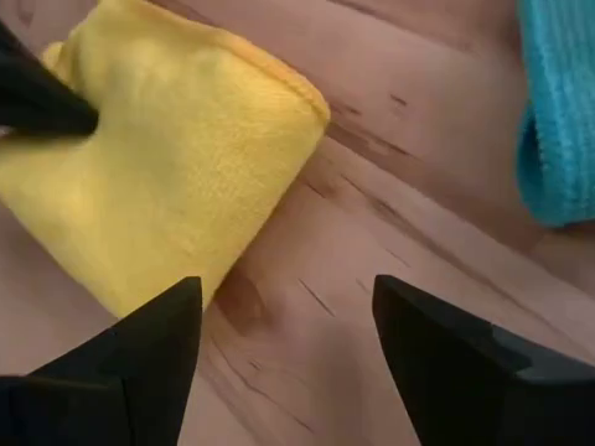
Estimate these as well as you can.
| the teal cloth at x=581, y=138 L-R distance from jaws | 2.5 inches to the right |
